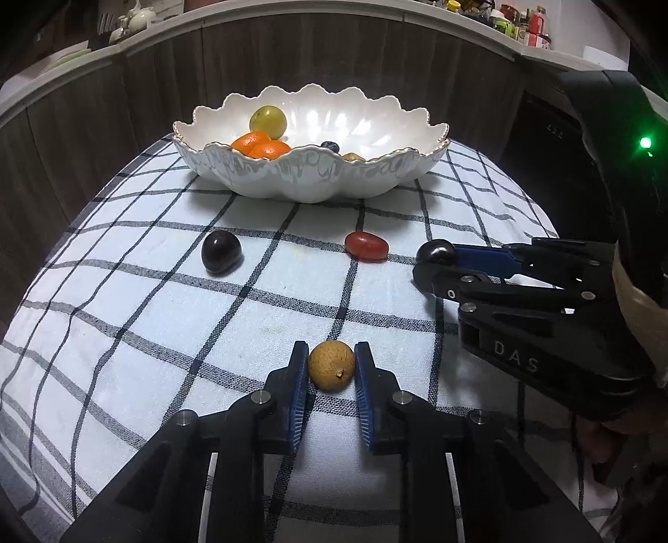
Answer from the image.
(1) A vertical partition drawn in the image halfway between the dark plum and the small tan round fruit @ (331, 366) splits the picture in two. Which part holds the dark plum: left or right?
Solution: Right.
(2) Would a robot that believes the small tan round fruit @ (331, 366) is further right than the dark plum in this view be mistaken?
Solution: Yes.
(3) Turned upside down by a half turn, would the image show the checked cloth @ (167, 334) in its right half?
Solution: Yes.
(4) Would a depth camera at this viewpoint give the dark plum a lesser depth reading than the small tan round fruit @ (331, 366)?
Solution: No.
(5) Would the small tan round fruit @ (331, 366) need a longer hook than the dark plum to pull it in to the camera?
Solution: No.
